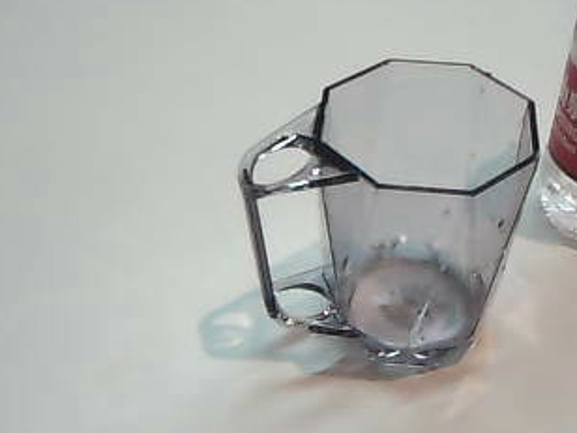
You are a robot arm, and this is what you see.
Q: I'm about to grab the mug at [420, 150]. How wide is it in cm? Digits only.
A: 9.9
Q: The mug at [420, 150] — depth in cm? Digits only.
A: 34.0
